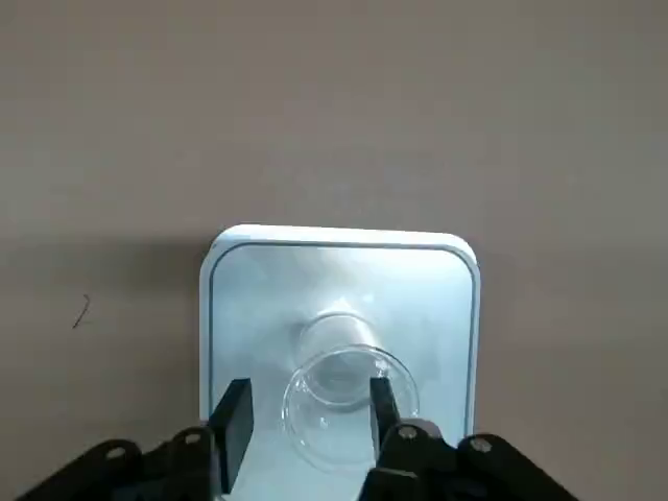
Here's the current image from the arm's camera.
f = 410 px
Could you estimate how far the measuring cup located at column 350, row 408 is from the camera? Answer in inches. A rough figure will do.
The measuring cup located at column 350, row 408 sits about 8 in away.
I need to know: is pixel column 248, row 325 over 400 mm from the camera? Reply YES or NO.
NO
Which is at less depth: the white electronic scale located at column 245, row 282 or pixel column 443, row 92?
the white electronic scale located at column 245, row 282
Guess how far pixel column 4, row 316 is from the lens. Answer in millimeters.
Close to 224 mm.
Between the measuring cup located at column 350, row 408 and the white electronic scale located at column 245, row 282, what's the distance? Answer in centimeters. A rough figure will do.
Close to 8 cm.
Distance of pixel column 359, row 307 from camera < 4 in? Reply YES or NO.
NO
